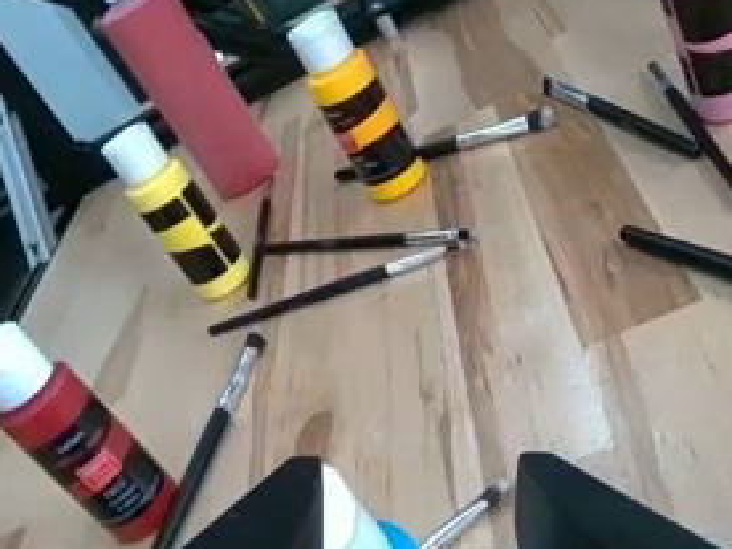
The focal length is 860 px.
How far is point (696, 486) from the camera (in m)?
0.244
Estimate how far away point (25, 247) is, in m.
0.719
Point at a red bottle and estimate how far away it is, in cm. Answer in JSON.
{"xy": [149, 27], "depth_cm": 51.4}
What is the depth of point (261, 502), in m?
0.089
